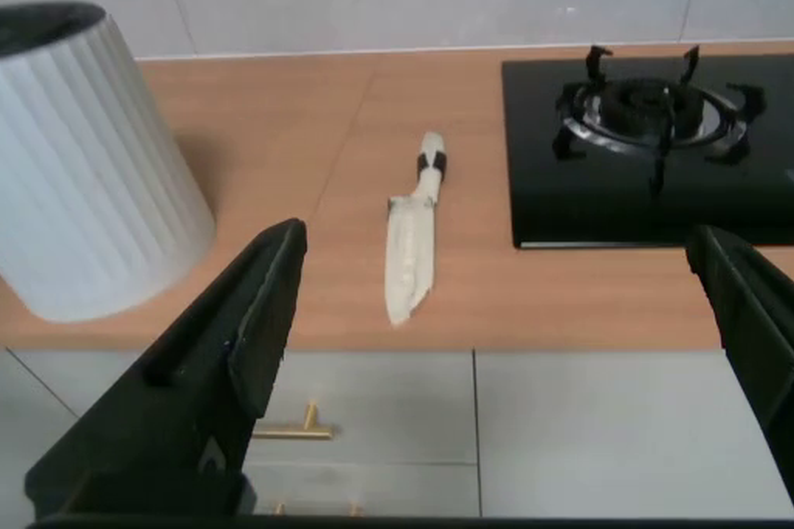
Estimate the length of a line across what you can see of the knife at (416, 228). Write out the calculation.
Real size: about 3.9 cm
Edge pixels: (388, 225), (434, 231)
Apparent size = sqrt((434 - 388)^2 + (231 - 225)^2) = 46 px
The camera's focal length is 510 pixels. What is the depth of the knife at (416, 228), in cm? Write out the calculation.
Depth = focal length * real size / apparent size = 510 * 3.9 / 46 = 43.2 cm
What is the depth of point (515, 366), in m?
0.389
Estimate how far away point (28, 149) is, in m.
0.325
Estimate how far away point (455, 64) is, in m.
0.693
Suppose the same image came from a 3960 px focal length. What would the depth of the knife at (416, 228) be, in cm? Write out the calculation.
Depth = focal length * real size / apparent size = 3960 * 3.9 / 46 = 335.7 cm
